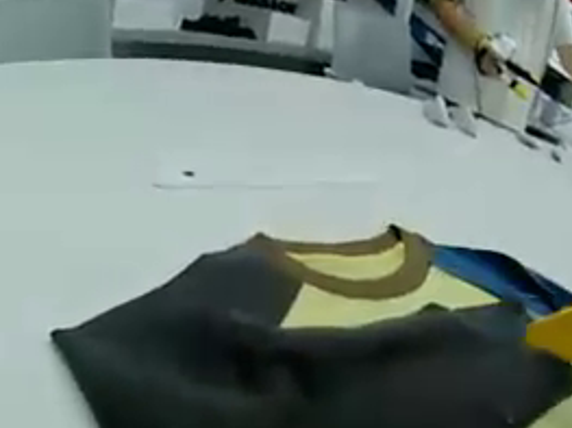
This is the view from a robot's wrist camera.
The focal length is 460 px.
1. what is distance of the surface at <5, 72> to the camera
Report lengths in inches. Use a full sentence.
The camera is separated from the surface at <5, 72> by 25.8 inches.
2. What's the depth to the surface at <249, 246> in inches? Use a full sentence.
In camera coordinates, the surface at <249, 246> has a depth of 10.9 inches.
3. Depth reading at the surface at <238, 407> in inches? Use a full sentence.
The surface at <238, 407> has a depth from the camera of 6.6 inches.
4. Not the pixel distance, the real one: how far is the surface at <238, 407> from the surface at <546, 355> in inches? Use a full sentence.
The direct distance between the surface at <238, 407> and the surface at <546, 355> works out to 8.8 inches.
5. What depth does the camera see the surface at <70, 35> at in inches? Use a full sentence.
In this image, the depth of the surface at <70, 35> is roughly 33.9 inches.
